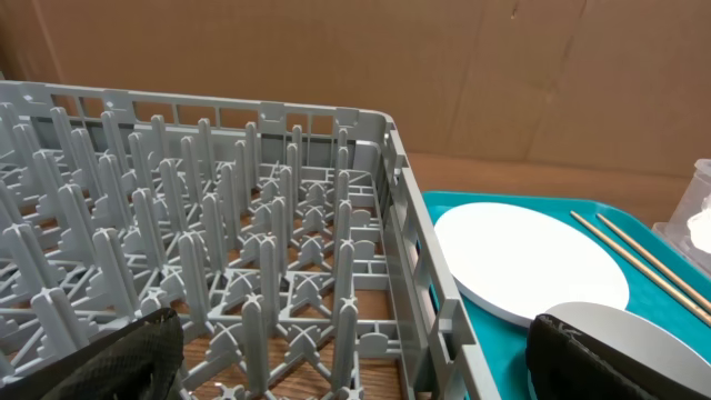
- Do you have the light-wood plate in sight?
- no
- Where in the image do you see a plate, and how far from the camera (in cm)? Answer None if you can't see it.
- 533,261, 38.3 centimetres
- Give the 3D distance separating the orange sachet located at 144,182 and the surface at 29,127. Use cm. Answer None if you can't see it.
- None
